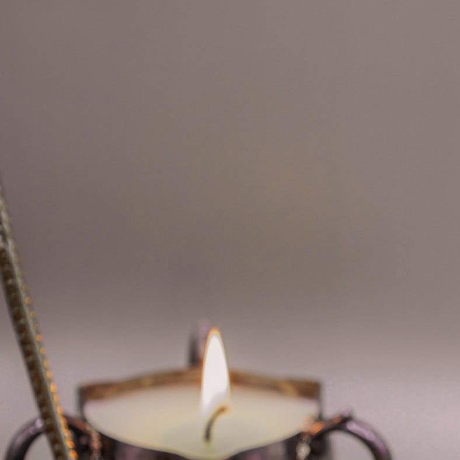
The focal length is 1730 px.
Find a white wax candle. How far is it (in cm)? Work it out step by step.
Pixel: (185, 421)
Edges: (86, 419), (312, 419)
Span in the image = 312 - 86 = 226 px
Physical span ≈ 7.5 cm
Distance = focal length * physical span / span in the image = 1730 * 7.5 / 226 = 57.4 cm
